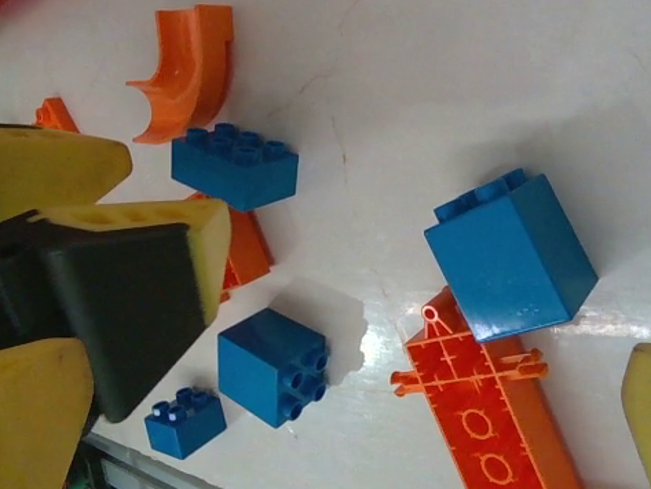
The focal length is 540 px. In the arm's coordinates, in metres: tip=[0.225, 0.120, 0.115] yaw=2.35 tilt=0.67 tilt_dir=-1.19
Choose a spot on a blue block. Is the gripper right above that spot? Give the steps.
Blue block: pixel (507, 248)
Going straight down, the gripper lands at: (510, 247)
Error right in the image ≈ -0.001 m
Error up in the image ≈ -0.001 m
Image right, in the arm's axes = (cos(yaw), sin(yaw)) = (cos(2.35), sin(2.35)) = (-0.703, 0.711)
Image up, in the arm's axes = (-sin(yaw), cos(yaw)) = (-0.711, -0.703)
Move = error right · image right + error up · image up = -0.001 · (-0.703, 0.711) + (-0.001) · (-0.711, -0.703) = (0.001, 0.000) m
New position = tip + move = (0.225, 0.120) + (0.001, 0.000) = (0.226, 0.120) m
Length of the move = √(0.001² + 0.000²) = 0.001 m
Lined up (within 0.02 m)? 0.001 < 0.02, so yes
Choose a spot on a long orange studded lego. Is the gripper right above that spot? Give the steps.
Long orange studded lego: pixel (482, 390)
Going straight down, the gripper lands at: (510, 247)
Error right in the image ≈ -0.009 m
Error up in the image ≈ -0.056 m
Image right, in the arm's axes = (cos(yaw), sin(yaw)) = (cos(2.35), sin(2.35)) = (-0.703, 0.711)
Image up, in the arm's axes = (-sin(yaw), cos(yaw)) = (-0.711, -0.703)
Move = error right · image right + error up · image up = -0.009 · (-0.703, 0.711) + (-0.056) · (-0.711, -0.703) = (0.046, 0.033) m
New position = tip + move = (0.225, 0.120) + (0.046, 0.033) = (0.271, 0.153) m
Length of the move = √(0.046² + 0.033²) = 0.057 m
Lined up (within 0.02 m)? 0.057 ≥ 0.02, so no
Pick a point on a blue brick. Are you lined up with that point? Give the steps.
Blue brick: pixel (244, 170)
Going straight down, the gripper lands at: (510, 247)
Error right in the image ≈ -0.108 m
Error up in the image ≈ 0.008 m
Image right, in the arm's axes = (cos(yaw), sin(yaw)) = (cos(2.35), sin(2.35)) = (-0.703, 0.711)
Image up, in the arm's axes = (-sin(yaw), cos(yaw)) = (-0.711, -0.703)
Move = error right · image right + error up · image up = -0.108 · (-0.703, 0.711) + 0.008 · (-0.711, -0.703) = (0.070, -0.082) m
New position = tip + move = (0.225, 0.120) + (0.070, -0.082) = (0.295, 0.038) m
Length of the move = √(0.070² + (-0.082)²) = 0.108 m
Lined up (within 0.02 m)? 0.108 ≥ 0.02, so no
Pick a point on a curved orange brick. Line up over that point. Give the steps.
Curved orange brick: pixel (185, 91)
Going straight down, the gripper lands at: (510, 247)
Error right in the image ≈ -0.169 m
Error up in the image ≈ 0.034 m
Image right, in the arm's axes = (cos(yaw), sin(yaw)) = (cos(2.35), sin(2.35)) = (-0.703, 0.711)
Image up, in the arm's axes = (-sin(yaw), cos(yaw)) = (-0.711, -0.703)
Move = error right · image right + error up · image up = -0.169 · (-0.703, 0.711) + 0.034 · (-0.711, -0.703) = (0.095, -0.144) m
New position = tip + move = (0.225, 0.120) + (0.095, -0.144) = (0.320, -0.024) m
Length of the move = √(0.095² + (-0.144)²) = 0.173 m
Lined up to begin with (within 0.02 m)? 0.173 ≥ 0.02, so no
